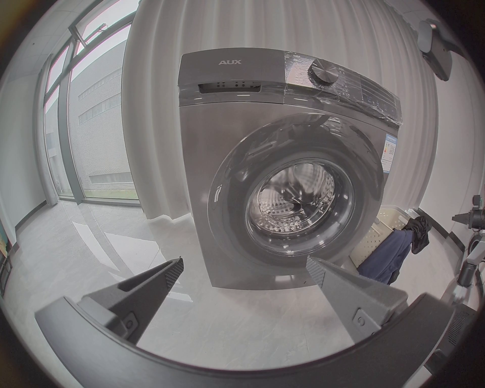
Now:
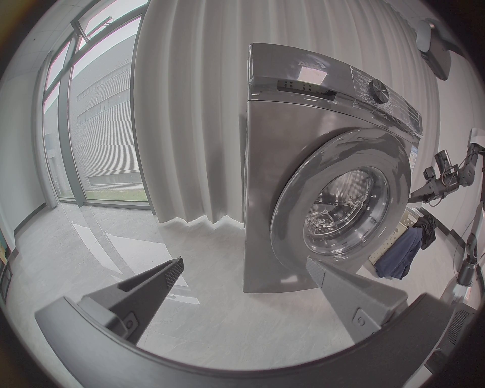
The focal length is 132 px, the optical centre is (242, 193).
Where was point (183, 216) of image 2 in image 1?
[168, 213]
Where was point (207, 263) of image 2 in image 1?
[184, 258]
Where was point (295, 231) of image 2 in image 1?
[237, 227]
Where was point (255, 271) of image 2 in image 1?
[215, 265]
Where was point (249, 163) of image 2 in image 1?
[187, 163]
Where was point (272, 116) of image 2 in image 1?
[199, 119]
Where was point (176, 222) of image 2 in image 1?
[162, 219]
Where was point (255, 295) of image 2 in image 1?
[223, 291]
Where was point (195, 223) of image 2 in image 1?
[180, 220]
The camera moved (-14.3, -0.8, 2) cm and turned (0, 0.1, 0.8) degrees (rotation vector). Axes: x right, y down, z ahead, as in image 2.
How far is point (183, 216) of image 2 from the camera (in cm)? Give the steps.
Same point in image 1: (168, 213)
Lens distortion: too large to triangulate
Depth: about 95.3 cm
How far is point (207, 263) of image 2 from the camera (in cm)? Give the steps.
Same point in image 1: (184, 258)
Lens distortion: too large to triangulate
Depth: about 68.3 cm
